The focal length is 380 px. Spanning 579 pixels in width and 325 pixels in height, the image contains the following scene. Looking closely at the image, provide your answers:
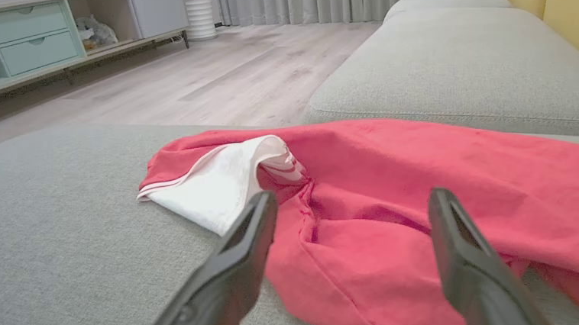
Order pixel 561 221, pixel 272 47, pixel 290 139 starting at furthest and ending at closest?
pixel 272 47, pixel 290 139, pixel 561 221

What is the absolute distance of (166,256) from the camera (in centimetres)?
26.5

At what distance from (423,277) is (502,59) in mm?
632

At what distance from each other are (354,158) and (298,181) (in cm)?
4.2

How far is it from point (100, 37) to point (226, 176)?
2665mm

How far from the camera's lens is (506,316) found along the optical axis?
62 mm

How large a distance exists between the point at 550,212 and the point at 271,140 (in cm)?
16.1

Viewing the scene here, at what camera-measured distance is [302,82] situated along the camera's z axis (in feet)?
6.273

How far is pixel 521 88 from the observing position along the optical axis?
0.538 metres

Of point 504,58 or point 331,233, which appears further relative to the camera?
point 504,58

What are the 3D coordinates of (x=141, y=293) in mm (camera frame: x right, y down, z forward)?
(-88, 80, 241)

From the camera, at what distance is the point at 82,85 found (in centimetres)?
240.4

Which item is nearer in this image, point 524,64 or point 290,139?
point 290,139

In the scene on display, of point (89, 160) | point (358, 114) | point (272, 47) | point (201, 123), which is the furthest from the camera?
point (272, 47)

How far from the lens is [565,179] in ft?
0.730

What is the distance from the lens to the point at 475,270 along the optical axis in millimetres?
72

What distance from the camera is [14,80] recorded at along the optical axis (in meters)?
1.938

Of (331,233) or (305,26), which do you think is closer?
(331,233)

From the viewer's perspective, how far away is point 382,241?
0.185 m

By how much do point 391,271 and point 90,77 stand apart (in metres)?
2.788

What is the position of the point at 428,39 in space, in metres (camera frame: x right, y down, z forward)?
(0.319, -0.286, 0.837)

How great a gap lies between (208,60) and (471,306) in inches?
105.65

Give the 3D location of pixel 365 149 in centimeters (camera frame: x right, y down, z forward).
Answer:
(5.1, -0.9, 24.7)
